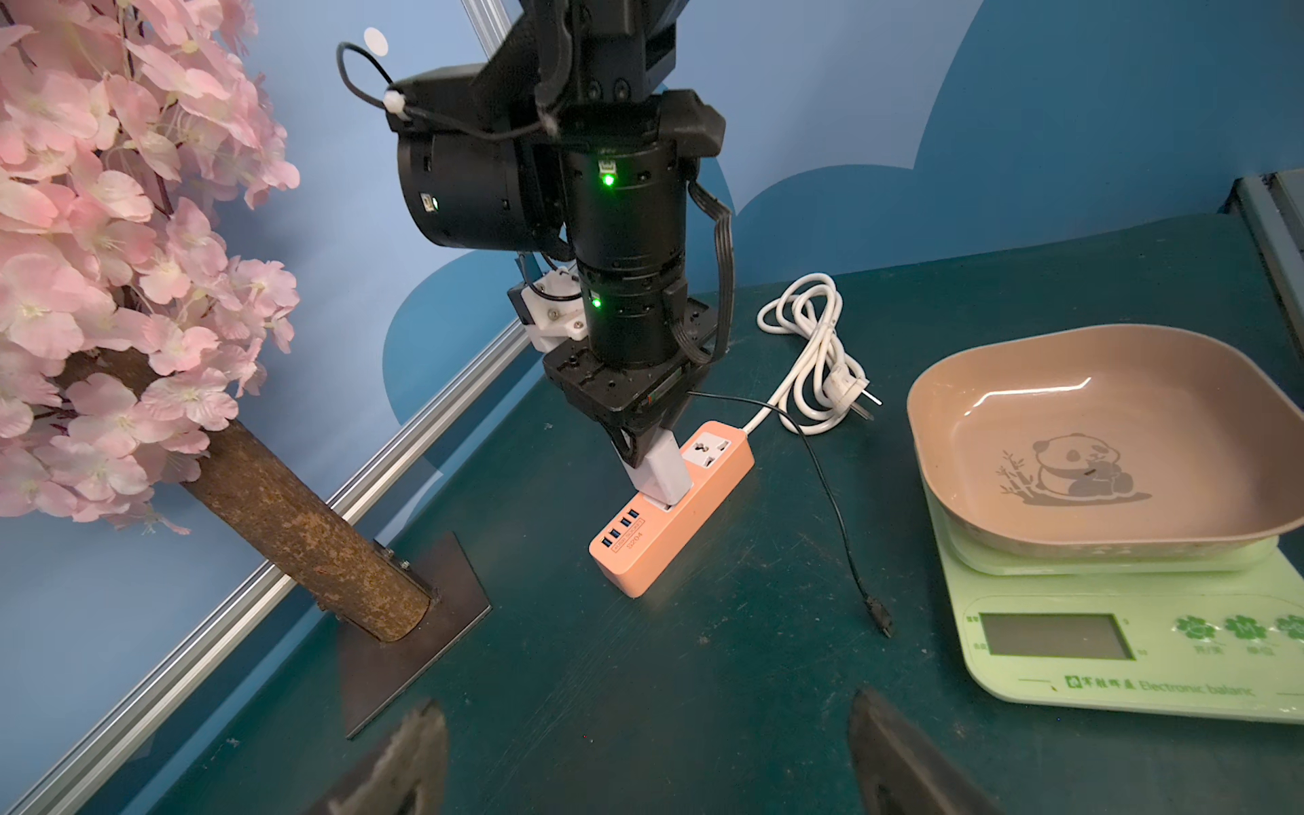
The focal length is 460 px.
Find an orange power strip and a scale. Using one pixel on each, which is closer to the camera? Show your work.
Orange power strip: at (636, 547), depth ≈ 33.7 cm
Scale: at (1175, 638), depth ≈ 20.0 cm
Compare the depths: 20.0 < 33.7
Answer: scale
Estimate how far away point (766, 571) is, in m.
0.32
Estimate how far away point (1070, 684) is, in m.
0.20
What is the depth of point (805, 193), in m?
0.54
